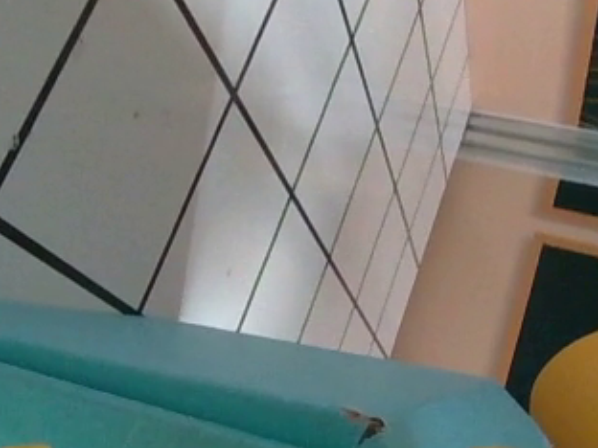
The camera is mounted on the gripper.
[request] Check which of the spot at pixel (501,244) and the spot at pixel (388,138) is farther from the camera.
[reply] The spot at pixel (501,244).
[request] Check which of the spot at pixel (265,33) and the spot at pixel (192,437) is farther from the camera.
[reply] The spot at pixel (265,33).
[request] Check which of the spot at pixel (529,387) and the spot at pixel (240,83) is farther from the camera.
[reply] The spot at pixel (529,387).
